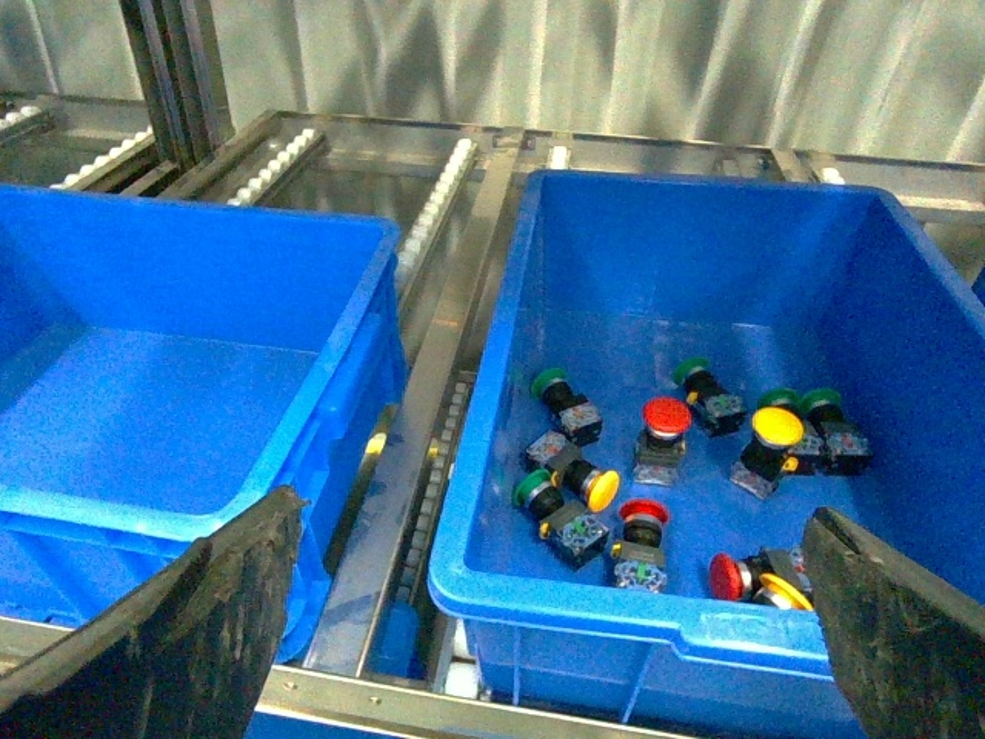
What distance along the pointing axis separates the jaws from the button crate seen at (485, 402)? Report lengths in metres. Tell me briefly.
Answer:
0.255 m forward.
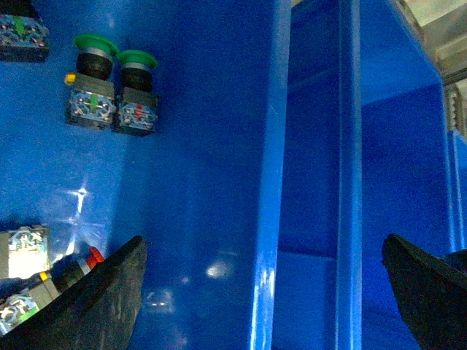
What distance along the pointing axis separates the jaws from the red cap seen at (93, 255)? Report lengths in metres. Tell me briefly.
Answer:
0.104 m forward.
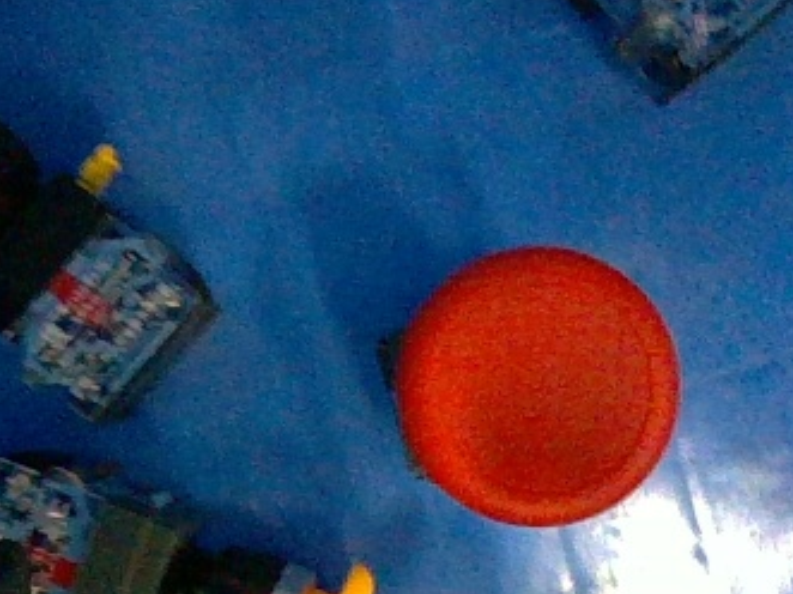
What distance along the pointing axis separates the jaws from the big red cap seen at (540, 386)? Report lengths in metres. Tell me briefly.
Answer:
0.030 m forward.
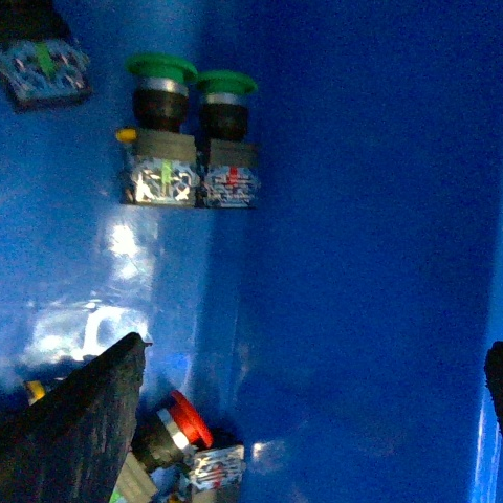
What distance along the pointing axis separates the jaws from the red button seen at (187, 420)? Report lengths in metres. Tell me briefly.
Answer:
0.074 m forward.
